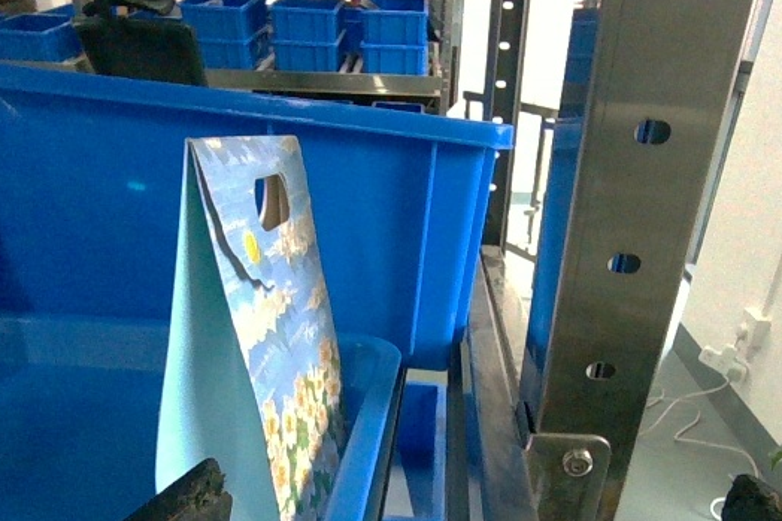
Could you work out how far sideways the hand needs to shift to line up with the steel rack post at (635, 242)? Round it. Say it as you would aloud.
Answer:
Seven centimetres right.
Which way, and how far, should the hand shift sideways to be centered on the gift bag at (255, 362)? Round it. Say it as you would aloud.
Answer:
Seven centimetres left.
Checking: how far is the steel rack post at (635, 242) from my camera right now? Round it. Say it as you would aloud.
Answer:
Twenty-three centimetres.
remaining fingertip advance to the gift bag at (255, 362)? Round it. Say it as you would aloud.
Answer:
Nine centimetres.
